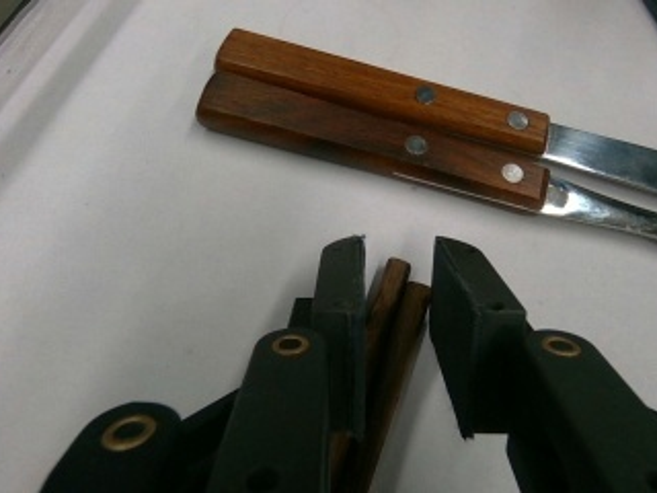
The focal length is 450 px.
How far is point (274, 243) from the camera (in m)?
0.12
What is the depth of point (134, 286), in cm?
11.3
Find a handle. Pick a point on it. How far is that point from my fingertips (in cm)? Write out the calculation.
Where the fingertips would meet: at (397, 276), depth ≈ 11.4 cm
Handle: at (391, 95), depth ≈ 12.6 cm
Forward = object depth − fingertip depth = 12.6 − 11.4 = 1.2 cm
Right of the fingertips ≈ -0.1 cm
Down from the fingertips ≈ -5.0 cm
Straight-line distance = √(forward² + right² + down²) = √(1.2² + (-0.1)² + (-5.0)²) = 5.1 cm
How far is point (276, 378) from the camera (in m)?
0.06
